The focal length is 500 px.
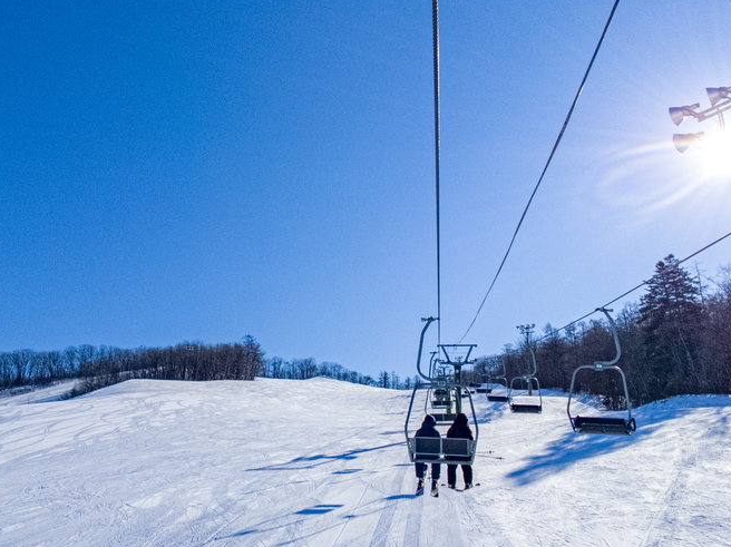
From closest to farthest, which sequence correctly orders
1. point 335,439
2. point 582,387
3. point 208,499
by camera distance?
point 208,499 → point 335,439 → point 582,387

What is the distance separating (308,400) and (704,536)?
37.7 metres

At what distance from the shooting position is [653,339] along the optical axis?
4070cm

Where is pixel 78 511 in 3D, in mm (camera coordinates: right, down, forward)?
(-6275, 5204, 9727)

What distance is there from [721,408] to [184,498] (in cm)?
2268

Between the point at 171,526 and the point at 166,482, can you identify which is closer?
the point at 171,526

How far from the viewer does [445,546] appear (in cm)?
814

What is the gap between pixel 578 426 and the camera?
14.2 metres

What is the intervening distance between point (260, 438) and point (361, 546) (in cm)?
1388

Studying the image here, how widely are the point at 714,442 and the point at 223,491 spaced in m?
15.4

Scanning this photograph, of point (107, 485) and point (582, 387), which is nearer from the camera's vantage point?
point (107, 485)

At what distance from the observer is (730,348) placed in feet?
124

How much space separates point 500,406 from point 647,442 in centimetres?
2512

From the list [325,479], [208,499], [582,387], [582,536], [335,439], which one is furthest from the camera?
[582,387]

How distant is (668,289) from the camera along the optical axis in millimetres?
40724

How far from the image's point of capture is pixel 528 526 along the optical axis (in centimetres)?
943

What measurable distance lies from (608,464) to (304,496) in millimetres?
9289

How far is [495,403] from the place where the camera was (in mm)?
45153

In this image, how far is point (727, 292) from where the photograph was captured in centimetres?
4099

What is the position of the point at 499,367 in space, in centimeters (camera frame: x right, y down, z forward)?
(1845, 1470, 7781)

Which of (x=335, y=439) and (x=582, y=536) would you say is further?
(x=335, y=439)

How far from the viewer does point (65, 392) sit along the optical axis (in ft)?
212

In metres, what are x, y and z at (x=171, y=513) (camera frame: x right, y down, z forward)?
(-4.19, 5.09, 9.74)
